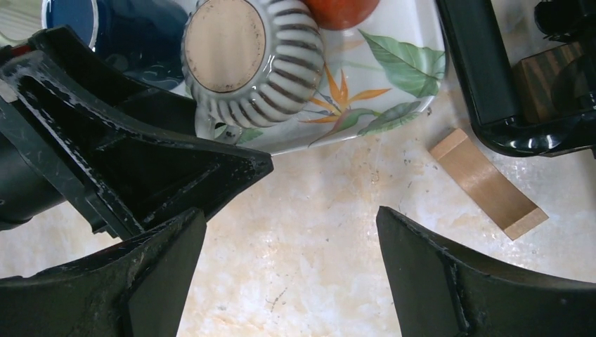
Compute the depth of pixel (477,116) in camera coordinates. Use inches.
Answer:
7.2 inches
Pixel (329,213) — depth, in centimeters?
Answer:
25.9 centimeters
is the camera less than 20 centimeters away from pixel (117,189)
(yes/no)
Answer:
yes
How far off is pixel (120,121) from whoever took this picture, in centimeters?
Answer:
12.1 centimeters
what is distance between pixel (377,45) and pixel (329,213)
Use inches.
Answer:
5.4 inches
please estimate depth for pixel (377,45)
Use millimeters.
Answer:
228 millimeters
